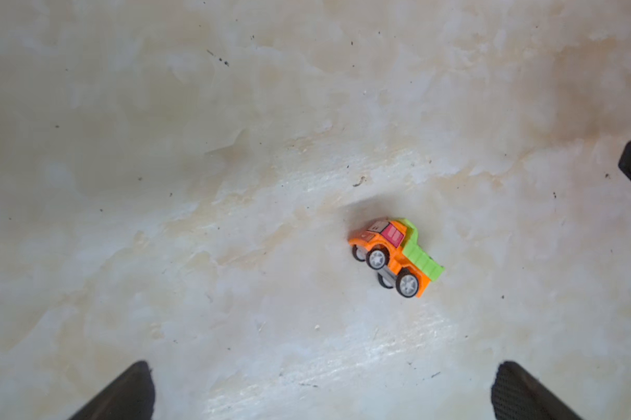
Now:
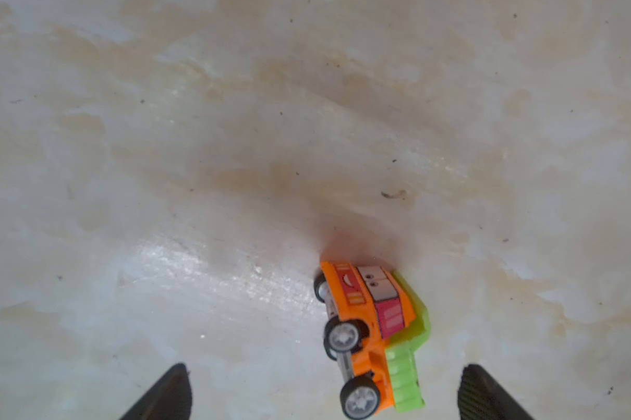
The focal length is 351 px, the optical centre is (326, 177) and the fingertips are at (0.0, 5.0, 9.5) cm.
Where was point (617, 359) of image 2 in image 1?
[542, 175]
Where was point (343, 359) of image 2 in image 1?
[384, 271]
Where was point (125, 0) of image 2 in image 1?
[187, 189]
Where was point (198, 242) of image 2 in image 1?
[283, 278]
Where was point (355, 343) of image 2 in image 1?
[385, 259]
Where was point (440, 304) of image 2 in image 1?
[423, 218]
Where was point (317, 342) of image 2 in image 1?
[376, 284]
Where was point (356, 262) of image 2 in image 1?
[366, 228]
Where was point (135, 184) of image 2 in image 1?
[237, 270]
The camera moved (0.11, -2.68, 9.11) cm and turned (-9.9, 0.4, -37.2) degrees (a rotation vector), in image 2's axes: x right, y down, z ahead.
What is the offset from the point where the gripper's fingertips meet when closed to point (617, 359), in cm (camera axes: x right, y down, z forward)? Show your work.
In image 1: (542, 175)
Lens distortion: small, but non-square pixels can throw off triangulation
Estimated depth ≈ 15.7 cm
Right of the camera ≈ 13.1 cm
Down from the camera ≈ 7.7 cm
Offset = (right, down, depth) - fingertips = (13.1, 7.7, 15.7) - (0.0, 5.0, 9.5) = (13.1, 2.7, 6.2) cm
Is that point where the fingertips would close? no
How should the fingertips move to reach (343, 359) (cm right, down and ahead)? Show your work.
In image 1: (384, 271)
Lens distortion: small
Corrected for the turn = (384, 271) rotated by (9.9, -0.4, 37.2) degrees = (332, 227)
Shift in y = 227 - 359 = -132 px
Pixels from centre = 227 - 177 = 50 px
Depth = (focal length * move down - pixels from centre * move ahead) / shift = (351 * (-2.68) - 50 * 9.11) / (-132) = (-940.68 - 455.5) / (-132) = -1396.18 / (-132) = 10.6 cm
Right of the camera ≈ 0.5 cm
Down from the camera ≈ 5.2 cm
Offset = (right, down, depth) - fingertips = (0.5, 5.2, 10.6) - (0.0, 5.0, 9.5) = (0.5, 0.2, 1.1) cm
Is that point where the fingertips would close? maybe
